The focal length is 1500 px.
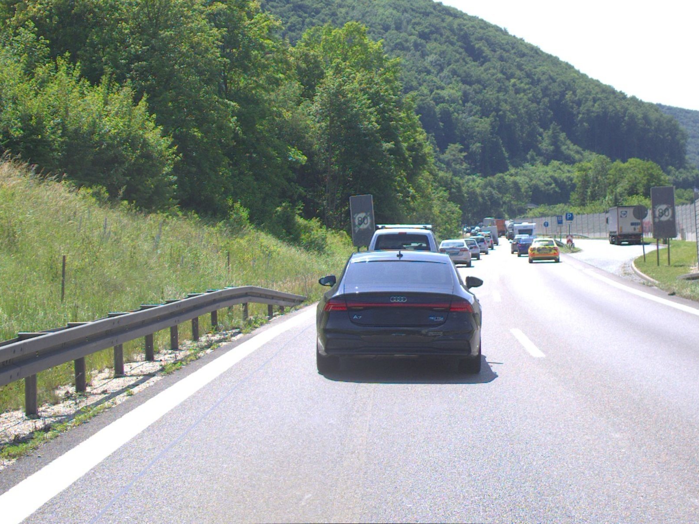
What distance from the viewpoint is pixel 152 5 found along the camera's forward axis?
69.0m

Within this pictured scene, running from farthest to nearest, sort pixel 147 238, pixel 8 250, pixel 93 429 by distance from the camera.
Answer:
pixel 147 238 > pixel 8 250 > pixel 93 429

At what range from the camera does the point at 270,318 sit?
1069 inches

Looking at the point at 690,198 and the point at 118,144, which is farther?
the point at 690,198

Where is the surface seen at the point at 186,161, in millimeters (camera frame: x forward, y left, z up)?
(58094, 6303, 3881)

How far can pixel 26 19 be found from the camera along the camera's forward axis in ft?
220

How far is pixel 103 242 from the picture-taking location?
1314 inches

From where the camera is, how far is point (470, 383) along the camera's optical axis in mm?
16163

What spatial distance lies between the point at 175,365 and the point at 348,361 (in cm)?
271

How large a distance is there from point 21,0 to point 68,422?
191 feet

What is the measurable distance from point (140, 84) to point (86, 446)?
48469 millimetres

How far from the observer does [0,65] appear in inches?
2130

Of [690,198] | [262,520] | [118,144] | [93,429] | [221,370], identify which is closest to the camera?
[262,520]

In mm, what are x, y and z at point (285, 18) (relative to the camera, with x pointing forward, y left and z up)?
(79914, 3425, 12885)

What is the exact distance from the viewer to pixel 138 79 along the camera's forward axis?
214 ft

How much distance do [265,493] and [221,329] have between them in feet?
55.0

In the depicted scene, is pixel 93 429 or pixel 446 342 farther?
pixel 446 342

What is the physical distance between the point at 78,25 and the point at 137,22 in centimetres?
292

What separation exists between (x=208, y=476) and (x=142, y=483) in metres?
0.46

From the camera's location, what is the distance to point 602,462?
10.4m

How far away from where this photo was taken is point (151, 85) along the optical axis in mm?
64662

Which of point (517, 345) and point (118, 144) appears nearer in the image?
point (517, 345)

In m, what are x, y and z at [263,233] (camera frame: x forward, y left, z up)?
(64.97, 3.74, 1.23)
